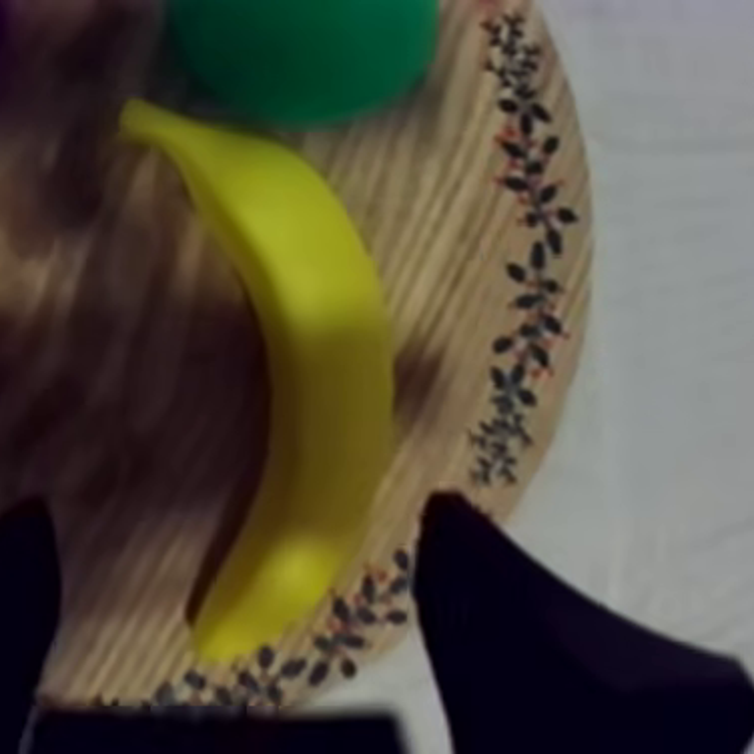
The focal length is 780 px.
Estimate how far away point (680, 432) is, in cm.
27.3
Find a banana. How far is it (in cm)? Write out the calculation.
Position in the image: (267, 205)
Edges: (242, 132), (310, 610)
Size in pixels = sqrt((310 - 242)**2 + (610 - 132)**2) = 483 px
True size ~ 12.2 cm
Distance from the camera = focal length * true size / size in pixels = 780 * 12.2 / 483 = 19.7 cm
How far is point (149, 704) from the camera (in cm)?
21.1
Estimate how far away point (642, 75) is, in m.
0.241
